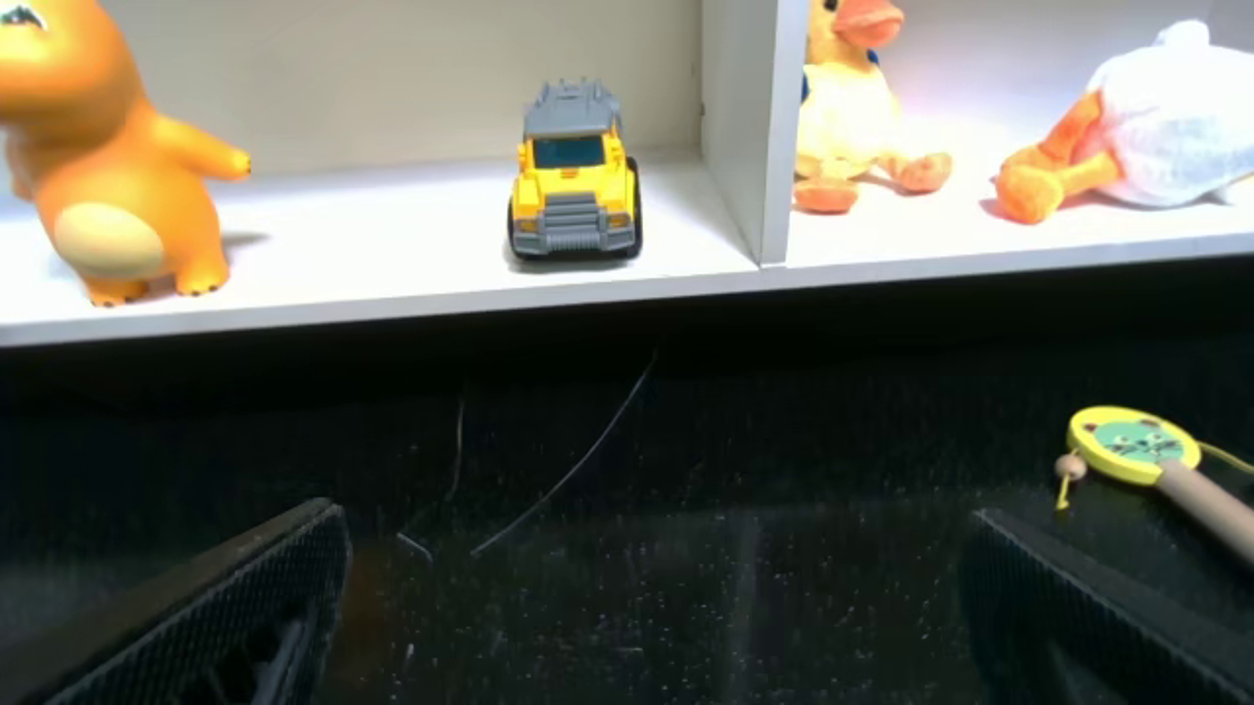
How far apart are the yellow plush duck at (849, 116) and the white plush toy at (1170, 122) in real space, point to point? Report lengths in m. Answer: approx. 0.141 m
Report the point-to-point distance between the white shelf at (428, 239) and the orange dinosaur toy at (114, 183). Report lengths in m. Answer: approx. 0.137 m
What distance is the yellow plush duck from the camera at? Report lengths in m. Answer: approx. 0.339 m
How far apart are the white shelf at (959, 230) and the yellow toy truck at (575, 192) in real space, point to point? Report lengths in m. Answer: approx. 0.194 m
